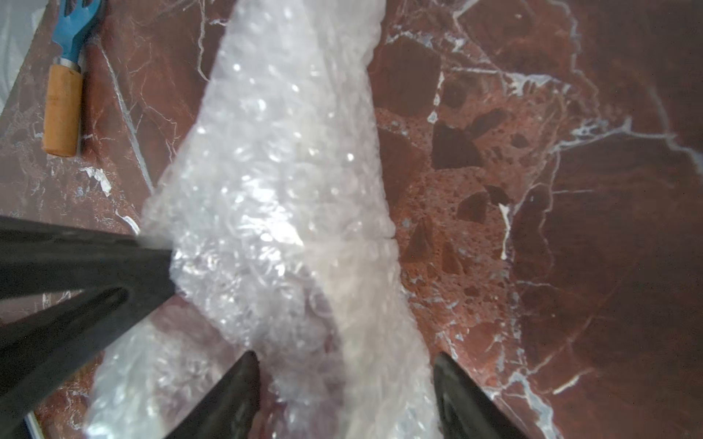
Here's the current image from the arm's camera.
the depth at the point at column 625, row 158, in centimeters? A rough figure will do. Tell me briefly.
From the lens, the point at column 625, row 158 is about 11 cm away.

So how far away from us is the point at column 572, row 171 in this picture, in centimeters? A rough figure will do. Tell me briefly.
The point at column 572, row 171 appears at a camera distance of 12 cm.

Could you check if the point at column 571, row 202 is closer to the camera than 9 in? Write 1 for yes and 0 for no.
1

